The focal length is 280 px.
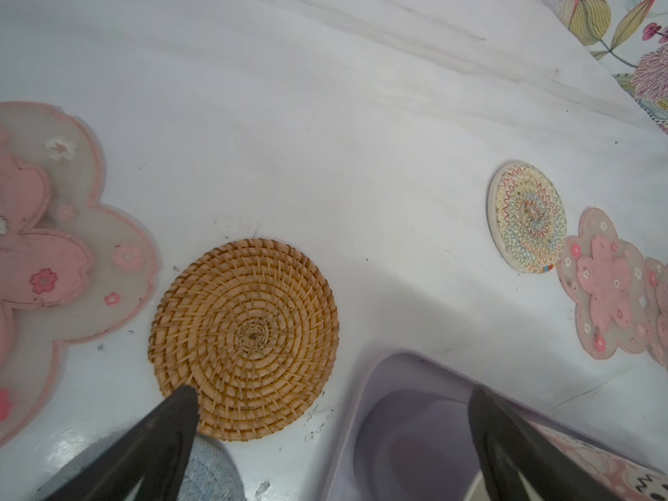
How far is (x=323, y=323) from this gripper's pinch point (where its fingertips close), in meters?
0.09

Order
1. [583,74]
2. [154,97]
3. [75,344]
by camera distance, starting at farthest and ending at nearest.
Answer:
1. [583,74]
2. [154,97]
3. [75,344]

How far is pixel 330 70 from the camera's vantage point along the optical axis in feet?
0.71

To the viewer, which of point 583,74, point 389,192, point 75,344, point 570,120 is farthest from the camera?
point 583,74

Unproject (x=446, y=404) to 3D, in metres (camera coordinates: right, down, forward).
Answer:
(0.067, 0.086, 0.170)

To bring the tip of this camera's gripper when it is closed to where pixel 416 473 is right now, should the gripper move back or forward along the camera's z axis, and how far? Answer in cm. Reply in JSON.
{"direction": "forward", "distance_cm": 4.2}

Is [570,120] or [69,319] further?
[570,120]

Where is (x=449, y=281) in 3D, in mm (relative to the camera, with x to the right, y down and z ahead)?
(95, 24, 233)

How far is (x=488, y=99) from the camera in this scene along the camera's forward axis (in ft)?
0.92

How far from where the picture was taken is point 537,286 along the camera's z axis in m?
0.27

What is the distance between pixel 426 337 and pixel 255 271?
0.14 m

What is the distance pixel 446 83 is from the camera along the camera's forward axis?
26.1 cm

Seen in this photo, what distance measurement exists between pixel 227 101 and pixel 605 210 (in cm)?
42.3

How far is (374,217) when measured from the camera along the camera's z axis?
214mm

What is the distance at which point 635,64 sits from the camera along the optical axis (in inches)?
15.91

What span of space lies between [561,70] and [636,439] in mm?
393

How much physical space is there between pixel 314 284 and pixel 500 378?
180mm

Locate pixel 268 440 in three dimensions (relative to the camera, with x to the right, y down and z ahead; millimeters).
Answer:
(-39, 105, 169)

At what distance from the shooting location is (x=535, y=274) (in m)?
0.28

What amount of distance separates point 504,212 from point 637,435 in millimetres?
267

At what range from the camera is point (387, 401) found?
192 mm

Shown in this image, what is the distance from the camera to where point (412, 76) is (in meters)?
0.25

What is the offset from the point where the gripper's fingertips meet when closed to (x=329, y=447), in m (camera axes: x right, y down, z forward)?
(-0.002, 0.068, 0.087)

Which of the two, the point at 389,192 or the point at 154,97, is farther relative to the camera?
the point at 389,192

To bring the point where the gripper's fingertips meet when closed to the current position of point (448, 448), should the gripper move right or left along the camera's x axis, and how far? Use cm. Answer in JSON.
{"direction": "right", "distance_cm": 5.4}

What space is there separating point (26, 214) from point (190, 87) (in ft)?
0.35

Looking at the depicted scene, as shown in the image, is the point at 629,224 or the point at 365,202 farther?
the point at 629,224
